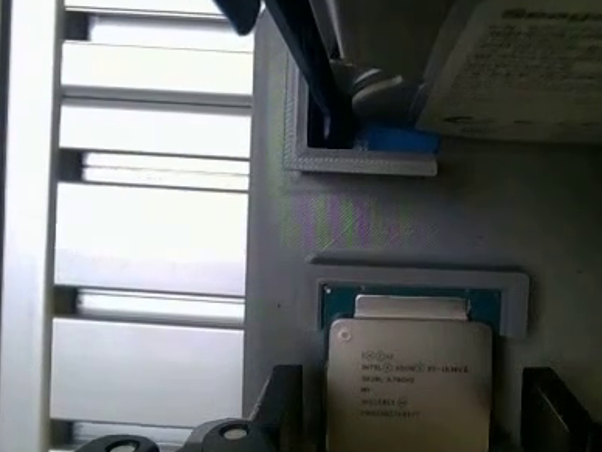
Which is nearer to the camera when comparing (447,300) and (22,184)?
(447,300)

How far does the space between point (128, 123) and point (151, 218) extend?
0.028 meters

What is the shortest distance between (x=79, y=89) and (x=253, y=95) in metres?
0.051

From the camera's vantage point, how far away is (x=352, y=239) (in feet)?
0.538

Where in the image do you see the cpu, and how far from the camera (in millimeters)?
(410, 393), 150 millimeters

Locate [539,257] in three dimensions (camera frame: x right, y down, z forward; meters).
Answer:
(0.064, 0.008, 0.159)

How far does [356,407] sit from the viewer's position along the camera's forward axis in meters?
0.152

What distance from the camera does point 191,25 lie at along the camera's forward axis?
17.3cm

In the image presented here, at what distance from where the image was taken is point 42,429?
18.6cm

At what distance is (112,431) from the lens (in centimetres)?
18.5

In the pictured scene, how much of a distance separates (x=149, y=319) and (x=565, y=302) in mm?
117

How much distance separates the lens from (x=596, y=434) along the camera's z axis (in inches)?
4.00

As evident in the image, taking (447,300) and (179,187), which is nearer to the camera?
(447,300)

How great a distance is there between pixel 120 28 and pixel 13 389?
0.355 feet

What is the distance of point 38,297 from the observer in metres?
0.183

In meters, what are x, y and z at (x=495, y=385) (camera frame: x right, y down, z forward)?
(0.053, 0.043, 0.162)

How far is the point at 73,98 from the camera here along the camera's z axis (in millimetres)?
179

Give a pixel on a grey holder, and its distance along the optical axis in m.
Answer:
(380, 222), 0.163 m
